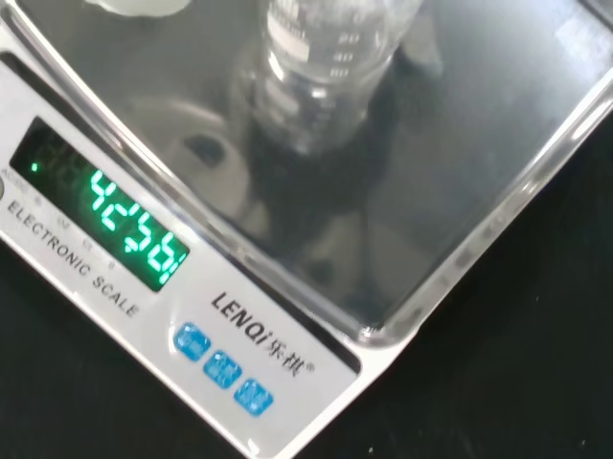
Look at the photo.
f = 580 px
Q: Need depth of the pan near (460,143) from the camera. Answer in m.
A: 0.203
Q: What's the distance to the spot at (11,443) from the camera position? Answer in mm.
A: 246
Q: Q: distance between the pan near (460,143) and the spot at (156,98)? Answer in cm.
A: 10.4
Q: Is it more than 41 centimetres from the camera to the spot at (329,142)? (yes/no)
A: no
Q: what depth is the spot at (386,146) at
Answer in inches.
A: 7.9
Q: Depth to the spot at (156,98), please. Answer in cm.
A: 19.4
